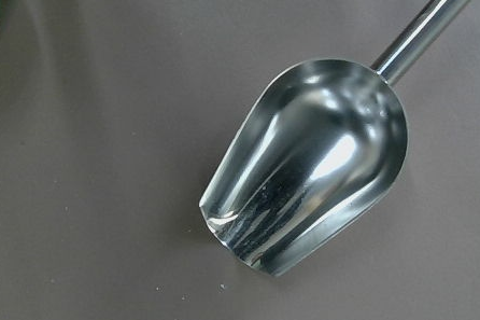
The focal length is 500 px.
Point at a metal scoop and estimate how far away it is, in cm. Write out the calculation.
Pixel: (314, 153)
Endpoints: (298, 64), (405, 134)
Size in pixels = sqrt((405 - 298)^2 + (134 - 64)^2) = 128 px
Real size: about 7.6 cm
Distance = focal length * real size / size in pixels = 500 * 7.6 / 128 = 29.7 cm
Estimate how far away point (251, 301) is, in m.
0.330
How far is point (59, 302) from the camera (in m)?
0.334
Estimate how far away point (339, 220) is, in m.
0.306
